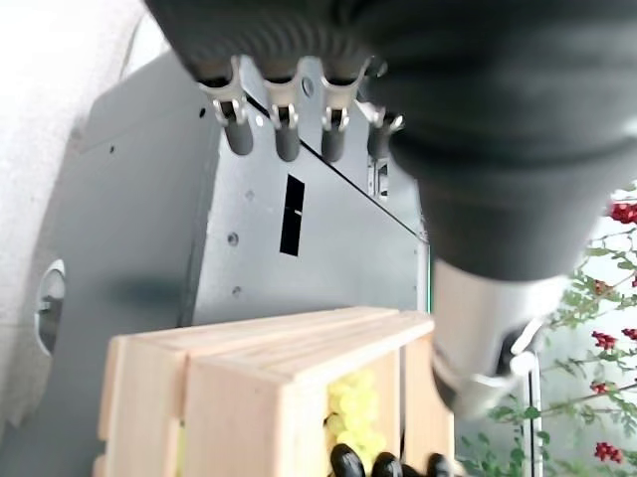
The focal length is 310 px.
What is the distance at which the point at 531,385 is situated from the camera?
0.825 m

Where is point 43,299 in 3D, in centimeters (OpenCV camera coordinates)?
(-41.5, 6.5, 45.8)

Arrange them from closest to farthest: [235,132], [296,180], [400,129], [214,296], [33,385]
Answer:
1. [400,129]
2. [235,132]
3. [214,296]
4. [296,180]
5. [33,385]

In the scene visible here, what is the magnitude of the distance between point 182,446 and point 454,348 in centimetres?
12.5

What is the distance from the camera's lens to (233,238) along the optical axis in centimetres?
29.2

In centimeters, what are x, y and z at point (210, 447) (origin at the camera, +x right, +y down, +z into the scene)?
(-4.8, 8.1, 13.1)

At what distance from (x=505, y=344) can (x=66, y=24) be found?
829 mm

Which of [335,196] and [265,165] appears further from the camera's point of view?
[335,196]

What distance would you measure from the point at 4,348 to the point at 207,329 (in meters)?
0.474

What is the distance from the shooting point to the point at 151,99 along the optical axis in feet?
1.292

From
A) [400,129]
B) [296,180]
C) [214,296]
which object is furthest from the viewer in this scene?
[296,180]

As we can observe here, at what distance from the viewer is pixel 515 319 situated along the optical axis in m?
0.084

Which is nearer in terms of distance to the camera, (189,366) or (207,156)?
(189,366)

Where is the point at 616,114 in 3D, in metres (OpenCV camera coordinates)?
(0.043, -0.021, 0.045)

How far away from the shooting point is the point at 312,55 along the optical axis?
0.240ft

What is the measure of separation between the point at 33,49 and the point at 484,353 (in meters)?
0.776

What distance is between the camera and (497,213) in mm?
61

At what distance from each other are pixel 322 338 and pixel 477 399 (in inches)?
4.33

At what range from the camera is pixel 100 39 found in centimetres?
60.5

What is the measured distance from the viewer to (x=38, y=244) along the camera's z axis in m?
0.504

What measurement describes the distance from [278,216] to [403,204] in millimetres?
473

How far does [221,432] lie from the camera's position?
0.128 meters

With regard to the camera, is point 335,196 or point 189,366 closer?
point 189,366
